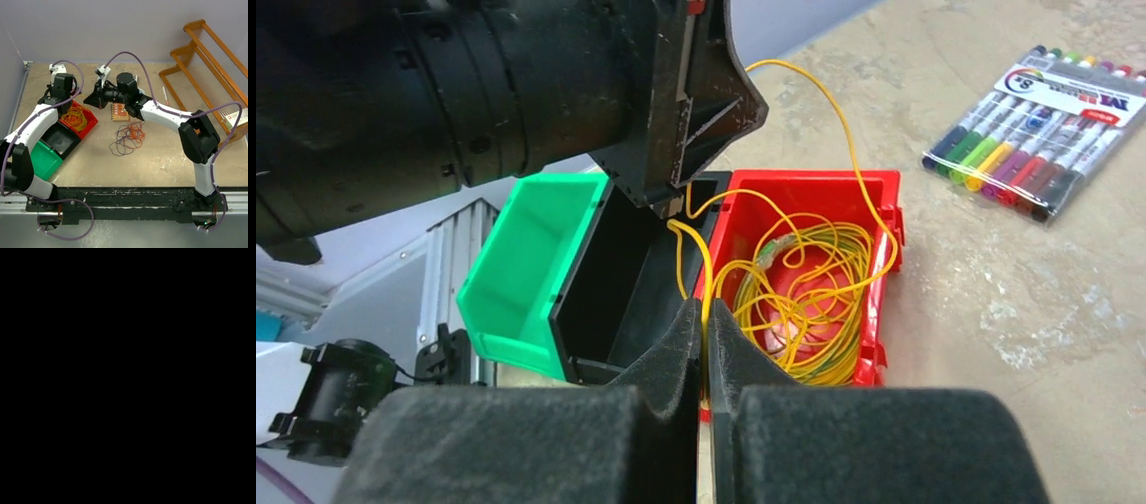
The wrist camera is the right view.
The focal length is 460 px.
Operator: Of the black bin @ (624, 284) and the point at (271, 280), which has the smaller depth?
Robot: The black bin @ (624, 284)
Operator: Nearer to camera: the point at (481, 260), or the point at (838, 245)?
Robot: The point at (838, 245)
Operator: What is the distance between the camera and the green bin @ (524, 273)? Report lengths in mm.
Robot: About 463 mm
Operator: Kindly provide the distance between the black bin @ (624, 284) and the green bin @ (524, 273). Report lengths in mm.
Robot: About 119 mm
